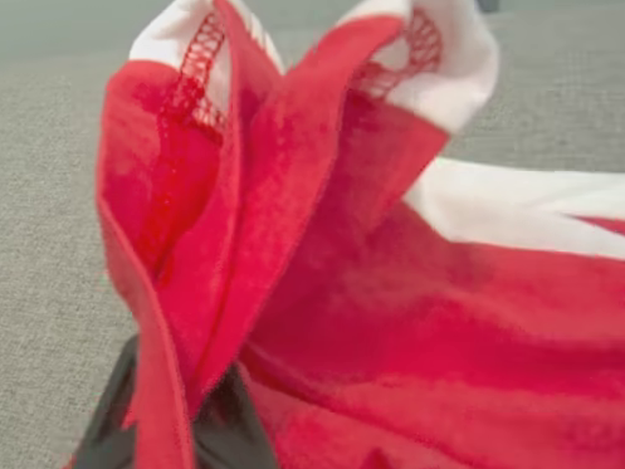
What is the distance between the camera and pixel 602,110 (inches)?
10.5

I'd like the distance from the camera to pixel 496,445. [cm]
13.9

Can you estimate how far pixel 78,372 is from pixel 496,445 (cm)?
13.2

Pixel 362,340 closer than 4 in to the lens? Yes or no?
no

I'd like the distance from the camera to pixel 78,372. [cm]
20.0

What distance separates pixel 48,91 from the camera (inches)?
14.1

